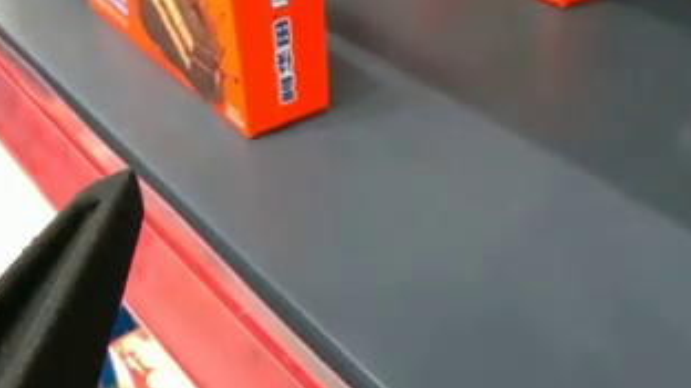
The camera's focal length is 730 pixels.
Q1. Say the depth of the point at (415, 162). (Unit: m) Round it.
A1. 0.30 m

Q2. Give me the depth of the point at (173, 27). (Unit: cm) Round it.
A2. 32 cm

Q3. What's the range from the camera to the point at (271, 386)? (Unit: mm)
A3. 248 mm

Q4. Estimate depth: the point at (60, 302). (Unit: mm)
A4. 91 mm

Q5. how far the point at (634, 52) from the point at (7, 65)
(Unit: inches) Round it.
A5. 13 in

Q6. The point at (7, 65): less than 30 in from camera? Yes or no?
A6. yes

